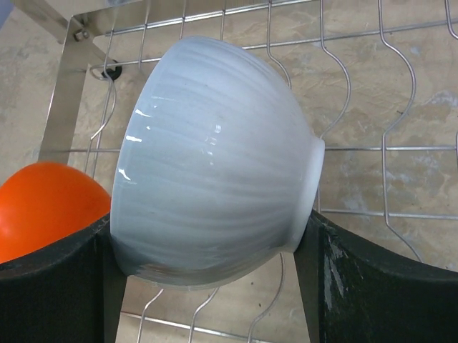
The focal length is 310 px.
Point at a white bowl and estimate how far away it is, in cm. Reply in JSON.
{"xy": [220, 168], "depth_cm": 9.6}
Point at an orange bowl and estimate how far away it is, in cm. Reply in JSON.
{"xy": [49, 201], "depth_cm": 17.2}
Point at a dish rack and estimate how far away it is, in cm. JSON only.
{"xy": [405, 111], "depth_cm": 22.7}
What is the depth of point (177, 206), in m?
0.096
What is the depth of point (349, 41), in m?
0.263
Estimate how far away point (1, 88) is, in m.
0.414
